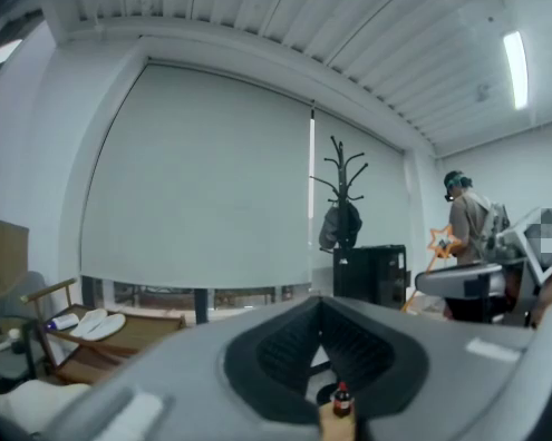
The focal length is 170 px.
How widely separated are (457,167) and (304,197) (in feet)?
9.961

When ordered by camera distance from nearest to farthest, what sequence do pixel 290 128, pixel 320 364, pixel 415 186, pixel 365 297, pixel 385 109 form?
1. pixel 365 297
2. pixel 320 364
3. pixel 290 128
4. pixel 385 109
5. pixel 415 186

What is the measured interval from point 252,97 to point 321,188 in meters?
1.062

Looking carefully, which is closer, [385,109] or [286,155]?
[286,155]

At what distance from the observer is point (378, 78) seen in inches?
50.24

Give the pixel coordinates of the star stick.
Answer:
[439, 241]

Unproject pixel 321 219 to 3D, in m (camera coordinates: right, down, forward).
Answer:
(0.398, -0.004, 1.431)

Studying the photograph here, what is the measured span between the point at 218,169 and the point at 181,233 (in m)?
0.505

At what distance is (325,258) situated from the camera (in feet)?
4.607

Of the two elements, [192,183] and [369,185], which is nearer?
[192,183]

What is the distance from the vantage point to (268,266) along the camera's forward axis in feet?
4.078

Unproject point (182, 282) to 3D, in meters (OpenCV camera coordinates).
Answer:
(-0.624, 0.403, 1.050)

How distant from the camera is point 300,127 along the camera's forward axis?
4.805 feet

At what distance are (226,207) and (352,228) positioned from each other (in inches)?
33.55

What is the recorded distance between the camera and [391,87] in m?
1.325

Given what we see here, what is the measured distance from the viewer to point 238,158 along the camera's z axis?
4.099 feet

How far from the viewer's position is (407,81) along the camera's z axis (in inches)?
46.07

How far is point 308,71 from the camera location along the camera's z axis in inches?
48.50
